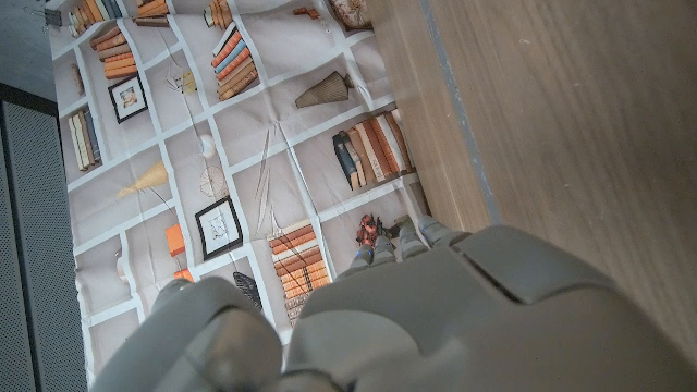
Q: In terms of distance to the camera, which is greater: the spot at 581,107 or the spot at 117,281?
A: The spot at 117,281
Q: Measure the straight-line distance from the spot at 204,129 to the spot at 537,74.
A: 25.1in
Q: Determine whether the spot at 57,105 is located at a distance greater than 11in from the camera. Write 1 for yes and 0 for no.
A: 1
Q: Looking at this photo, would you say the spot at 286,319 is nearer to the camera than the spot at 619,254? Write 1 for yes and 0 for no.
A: 0
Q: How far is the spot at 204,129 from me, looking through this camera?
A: 23.1in
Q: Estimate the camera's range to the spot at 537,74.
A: 5.6in
